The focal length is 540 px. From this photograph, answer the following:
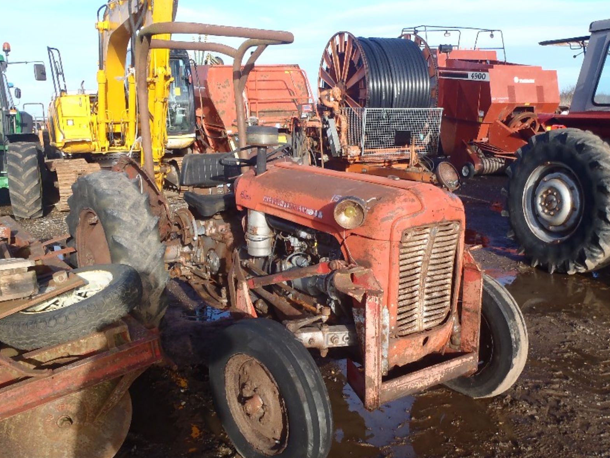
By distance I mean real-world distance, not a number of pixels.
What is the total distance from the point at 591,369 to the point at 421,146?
7378 millimetres

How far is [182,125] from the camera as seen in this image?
9.49 meters

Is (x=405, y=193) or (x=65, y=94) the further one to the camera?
(x=65, y=94)

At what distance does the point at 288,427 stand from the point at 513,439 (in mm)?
1235

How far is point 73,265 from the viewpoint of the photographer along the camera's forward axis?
444 cm

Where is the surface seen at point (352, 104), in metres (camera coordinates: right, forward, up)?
(0.93, 10.76, 2.45)

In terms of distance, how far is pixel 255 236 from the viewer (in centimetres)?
333

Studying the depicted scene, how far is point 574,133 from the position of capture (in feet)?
17.0

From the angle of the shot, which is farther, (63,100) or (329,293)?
(63,100)

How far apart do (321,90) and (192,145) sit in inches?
137

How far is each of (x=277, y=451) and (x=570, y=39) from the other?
21.4ft

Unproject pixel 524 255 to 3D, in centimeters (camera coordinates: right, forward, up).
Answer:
(238, 587, -29)

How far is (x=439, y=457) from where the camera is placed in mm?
2663

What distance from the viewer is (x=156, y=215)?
4.10m

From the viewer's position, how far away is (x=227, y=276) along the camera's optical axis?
3856 mm

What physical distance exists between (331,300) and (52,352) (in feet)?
4.42

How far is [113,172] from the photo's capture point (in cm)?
393

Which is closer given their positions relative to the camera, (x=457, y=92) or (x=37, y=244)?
(x=37, y=244)

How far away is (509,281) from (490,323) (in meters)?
2.46

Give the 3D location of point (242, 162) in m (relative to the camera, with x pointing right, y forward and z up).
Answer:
(-0.43, 3.78, 0.46)

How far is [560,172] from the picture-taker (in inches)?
208

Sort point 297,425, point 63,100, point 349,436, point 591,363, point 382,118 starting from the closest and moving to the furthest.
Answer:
point 297,425 < point 349,436 < point 591,363 < point 63,100 < point 382,118

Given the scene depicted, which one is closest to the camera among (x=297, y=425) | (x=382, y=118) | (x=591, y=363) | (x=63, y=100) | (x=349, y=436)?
(x=297, y=425)
